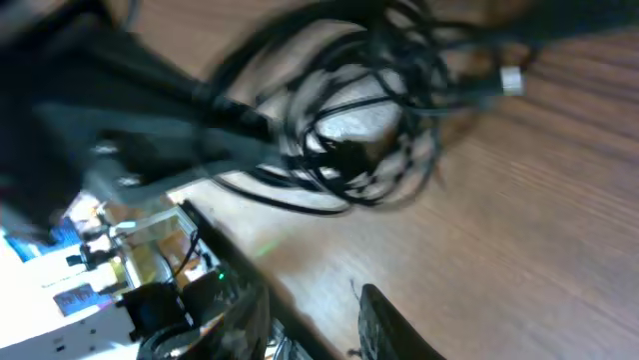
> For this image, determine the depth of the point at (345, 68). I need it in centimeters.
21.5 cm
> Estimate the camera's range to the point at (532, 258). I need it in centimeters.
16.4 cm
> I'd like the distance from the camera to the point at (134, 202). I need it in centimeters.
15.1 cm
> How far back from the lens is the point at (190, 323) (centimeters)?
41.2 cm
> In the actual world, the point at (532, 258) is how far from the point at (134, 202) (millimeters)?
198 mm
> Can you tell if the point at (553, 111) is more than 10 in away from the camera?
No
